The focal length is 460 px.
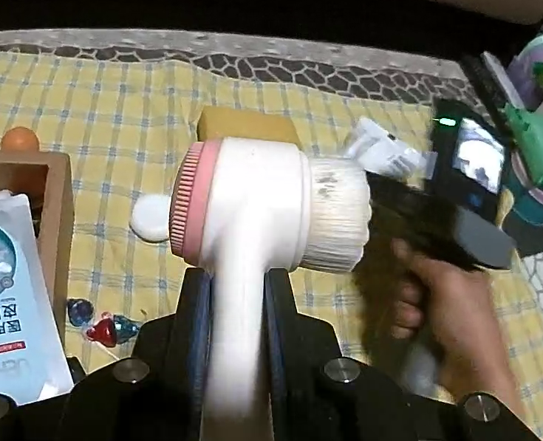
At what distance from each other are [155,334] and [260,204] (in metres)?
0.05

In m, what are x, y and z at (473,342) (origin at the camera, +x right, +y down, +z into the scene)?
(0.135, 0.084, 0.277)

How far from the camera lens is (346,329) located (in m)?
0.39

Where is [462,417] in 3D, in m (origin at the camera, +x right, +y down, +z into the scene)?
(0.034, 0.035, 0.070)

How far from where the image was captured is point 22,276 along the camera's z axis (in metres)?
0.24

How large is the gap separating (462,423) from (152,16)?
1.10 metres

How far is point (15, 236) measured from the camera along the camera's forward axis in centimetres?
25.7

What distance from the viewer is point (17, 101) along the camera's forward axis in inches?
16.51

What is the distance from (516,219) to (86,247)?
1.647 ft

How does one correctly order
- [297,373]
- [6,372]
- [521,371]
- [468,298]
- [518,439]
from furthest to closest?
[521,371] → [468,298] → [6,372] → [297,373] → [518,439]

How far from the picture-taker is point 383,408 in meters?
0.07

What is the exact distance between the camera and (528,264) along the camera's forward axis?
491mm

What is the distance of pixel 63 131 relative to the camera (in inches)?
16.36

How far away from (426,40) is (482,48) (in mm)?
241

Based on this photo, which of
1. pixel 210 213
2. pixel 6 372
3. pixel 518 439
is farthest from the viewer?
pixel 6 372

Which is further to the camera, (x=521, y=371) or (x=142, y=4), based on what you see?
(x=142, y=4)

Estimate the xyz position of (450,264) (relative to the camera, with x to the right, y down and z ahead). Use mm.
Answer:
(125, 32, 303)

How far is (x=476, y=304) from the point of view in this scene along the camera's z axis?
28.8 cm

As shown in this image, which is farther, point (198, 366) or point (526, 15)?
point (526, 15)

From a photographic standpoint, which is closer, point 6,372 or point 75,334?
point 6,372

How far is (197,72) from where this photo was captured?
50.1 centimetres

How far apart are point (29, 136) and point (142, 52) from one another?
0.676 ft

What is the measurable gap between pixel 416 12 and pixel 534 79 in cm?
57.0
